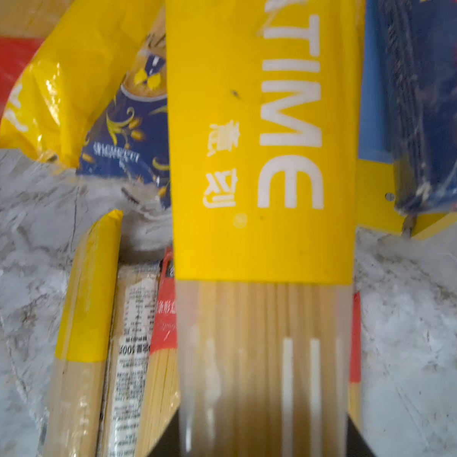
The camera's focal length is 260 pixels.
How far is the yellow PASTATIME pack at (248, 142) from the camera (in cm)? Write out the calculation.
Real span: about 4.9 cm
Edges: (170, 142), (357, 142)
Span in the image = 357 - 170 = 187 px
Distance = focal length * real span / span in the image = 260 * 4.9 / 187 = 6.8 cm
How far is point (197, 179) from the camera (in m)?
0.06
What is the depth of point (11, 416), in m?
0.30
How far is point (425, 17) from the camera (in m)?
0.14
